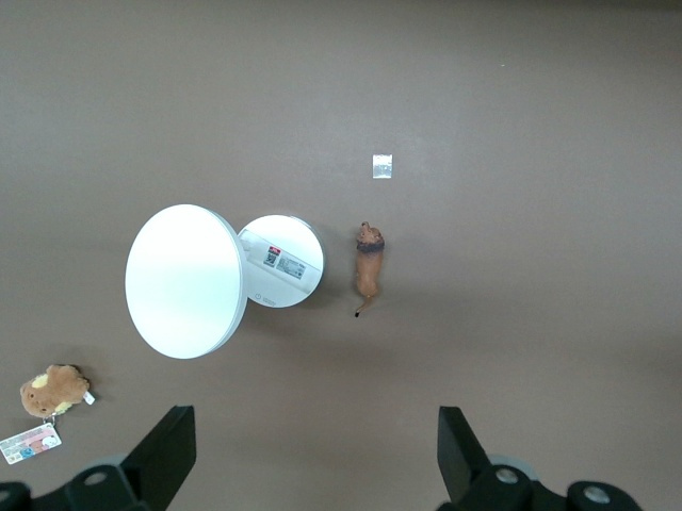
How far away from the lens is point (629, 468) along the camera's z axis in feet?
1.883

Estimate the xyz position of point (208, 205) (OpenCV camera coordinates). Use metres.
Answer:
(-0.179, -0.071, 0.544)

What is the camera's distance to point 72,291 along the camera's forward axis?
56.6cm

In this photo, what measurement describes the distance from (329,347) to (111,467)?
1.518 feet

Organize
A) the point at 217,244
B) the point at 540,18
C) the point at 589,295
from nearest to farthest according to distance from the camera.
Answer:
the point at 217,244 < the point at 540,18 < the point at 589,295

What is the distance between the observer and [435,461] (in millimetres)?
583

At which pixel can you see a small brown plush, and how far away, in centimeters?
(50,390), 55.6 centimeters

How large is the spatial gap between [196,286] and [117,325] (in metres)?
0.341

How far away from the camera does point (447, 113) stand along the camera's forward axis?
1.694 feet

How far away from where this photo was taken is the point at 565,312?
54.7 centimetres

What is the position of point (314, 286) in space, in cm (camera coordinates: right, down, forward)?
(-3.7, 3.4, 52.1)

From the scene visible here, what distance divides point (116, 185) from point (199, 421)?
0.345m

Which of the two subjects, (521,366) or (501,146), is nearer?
(501,146)

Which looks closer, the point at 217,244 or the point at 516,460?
the point at 217,244

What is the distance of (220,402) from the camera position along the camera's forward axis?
58.2 cm

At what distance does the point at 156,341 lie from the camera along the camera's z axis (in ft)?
1.046

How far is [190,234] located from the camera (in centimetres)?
31.2

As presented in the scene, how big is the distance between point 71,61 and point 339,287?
1.475ft
